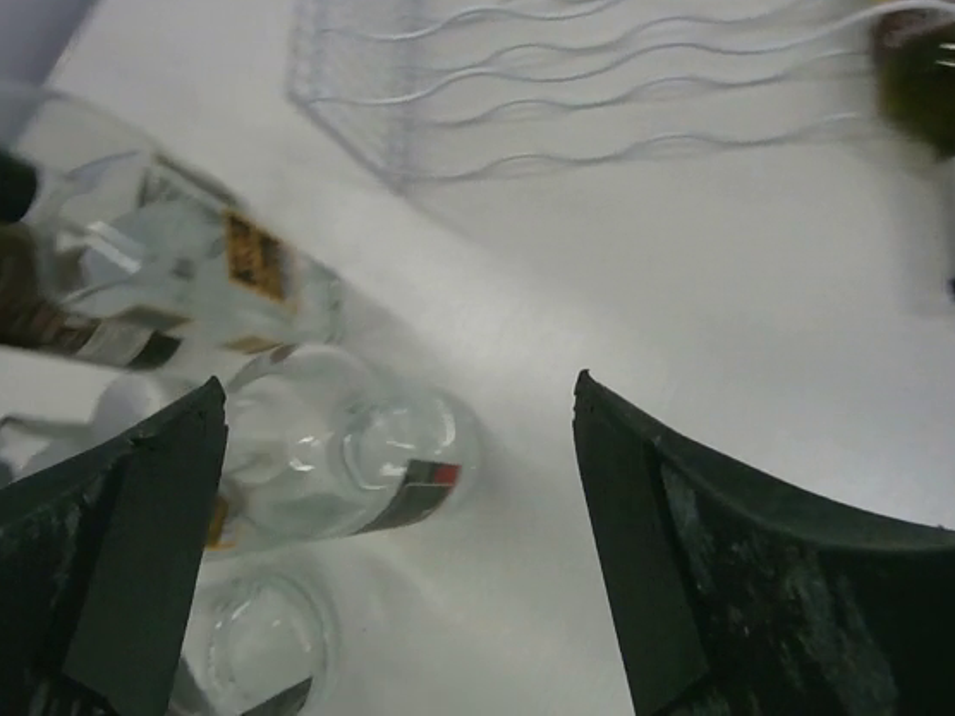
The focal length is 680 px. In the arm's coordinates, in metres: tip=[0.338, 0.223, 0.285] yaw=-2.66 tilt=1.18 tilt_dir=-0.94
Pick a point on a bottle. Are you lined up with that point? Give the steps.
Bottle: at (158, 251)
Where the gripper would land, going straight down: (578, 462)
Gap right in the image ~ -0.155 m
Gap up in the image ~ 0.089 m
Image right, in the arm's axes = (cos(yaw), sin(yaw)) = (cos(-2.66), sin(-2.66)) = (-0.886, -0.463)
Image up, in the arm's axes = (-sin(yaw), cos(yaw)) = (0.463, -0.886)
Move = gap right * image right + gap up * image up = -0.155 * (-0.886, -0.463) + 0.089 * (0.463, -0.886) = (0.179, -0.007) m
New position = tip + move = (0.338, 0.223) + (0.179, -0.007) = (0.517, 0.216) m
Length of the move = sqrt(0.179**2 + (-0.007)**2) = 0.179 m
Lined up (within 0.02 m)? 0.179 >= 0.02, so no
